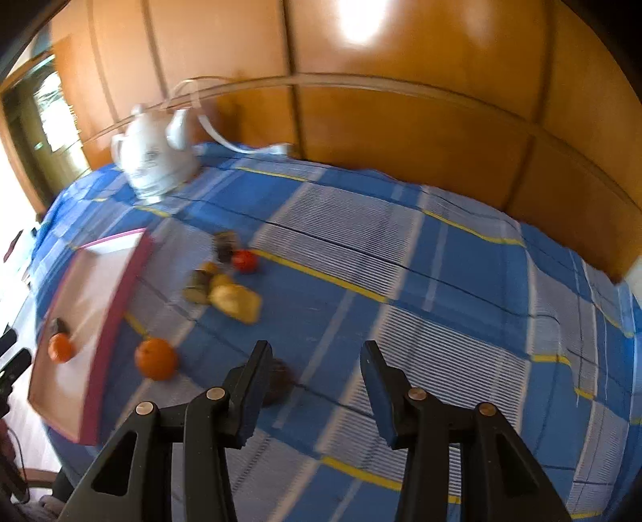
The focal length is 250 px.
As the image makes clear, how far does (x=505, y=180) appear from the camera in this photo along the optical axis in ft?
0.922

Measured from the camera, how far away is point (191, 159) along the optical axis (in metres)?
0.396

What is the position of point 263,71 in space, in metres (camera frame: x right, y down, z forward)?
(-0.092, -0.367, 0.311)

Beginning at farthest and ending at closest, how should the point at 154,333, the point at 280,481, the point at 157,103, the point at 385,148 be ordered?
the point at 157,103, the point at 385,148, the point at 154,333, the point at 280,481

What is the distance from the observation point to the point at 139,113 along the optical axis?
28.8 centimetres

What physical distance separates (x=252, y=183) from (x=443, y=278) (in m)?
0.319

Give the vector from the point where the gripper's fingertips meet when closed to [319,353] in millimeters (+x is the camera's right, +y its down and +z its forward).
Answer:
(2, 28, 82)

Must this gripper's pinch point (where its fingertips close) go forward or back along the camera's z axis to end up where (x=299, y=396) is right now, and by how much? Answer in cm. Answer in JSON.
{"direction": "forward", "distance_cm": 6.0}

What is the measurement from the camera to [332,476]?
0.145 m

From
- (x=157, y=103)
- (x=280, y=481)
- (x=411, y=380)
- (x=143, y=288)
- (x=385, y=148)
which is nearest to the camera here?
(x=280, y=481)

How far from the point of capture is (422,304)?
231 millimetres

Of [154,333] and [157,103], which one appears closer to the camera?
[154,333]

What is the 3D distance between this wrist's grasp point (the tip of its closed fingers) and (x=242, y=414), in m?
0.067

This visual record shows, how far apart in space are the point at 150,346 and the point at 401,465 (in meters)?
0.236

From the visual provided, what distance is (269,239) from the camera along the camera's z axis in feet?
0.974

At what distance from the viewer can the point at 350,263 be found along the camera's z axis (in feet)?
0.879

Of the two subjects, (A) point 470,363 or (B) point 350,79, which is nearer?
(A) point 470,363

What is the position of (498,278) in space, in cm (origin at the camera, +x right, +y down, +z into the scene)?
(22.2, -0.3, 24.0)

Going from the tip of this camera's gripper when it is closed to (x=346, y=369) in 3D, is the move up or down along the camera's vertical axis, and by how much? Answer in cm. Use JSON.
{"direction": "down", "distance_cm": 4.0}

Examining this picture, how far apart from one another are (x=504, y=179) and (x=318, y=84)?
0.334 m

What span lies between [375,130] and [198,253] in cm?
32.3

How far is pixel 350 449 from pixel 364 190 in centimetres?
32.5

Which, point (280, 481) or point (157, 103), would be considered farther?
point (157, 103)

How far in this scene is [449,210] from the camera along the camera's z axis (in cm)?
31.0

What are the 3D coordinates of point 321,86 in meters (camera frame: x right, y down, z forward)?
(0.009, -0.313, 0.308)

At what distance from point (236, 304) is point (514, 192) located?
43.0cm

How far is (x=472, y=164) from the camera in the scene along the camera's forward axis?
295 mm
